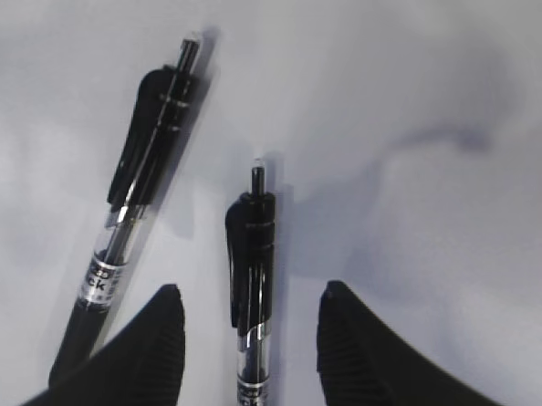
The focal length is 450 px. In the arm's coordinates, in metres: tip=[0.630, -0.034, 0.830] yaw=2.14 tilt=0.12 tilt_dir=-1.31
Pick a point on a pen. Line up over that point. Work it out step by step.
Pen: pixel (251, 214)
Where the gripper would land: (254, 253)
Gap right in the picture ≈ -0.001 m
Gap up in the picture ≈ 0.014 m
Picture right, in the arm's axes = (cos(yaw), sin(yaw)) = (cos(2.14), sin(2.14)) = (-0.539, 0.842)
Picture up, in the arm's axes = (-sin(yaw), cos(yaw)) = (-0.842, -0.539)
Move = gap right × picture right + gap up × picture up = -0.001 × (-0.539, 0.842) + 0.014 × (-0.842, -0.539) = (-0.011, -0.008) m
Goal = tip + move = (0.630, -0.034) + (-0.011, -0.008) = (0.619, -0.042) m
Distance to move = √((-0.011)² + (-0.008)²) = 0.014 m
Lined up before the move (within 0.02 m)? 0.014 < 0.02, so yes
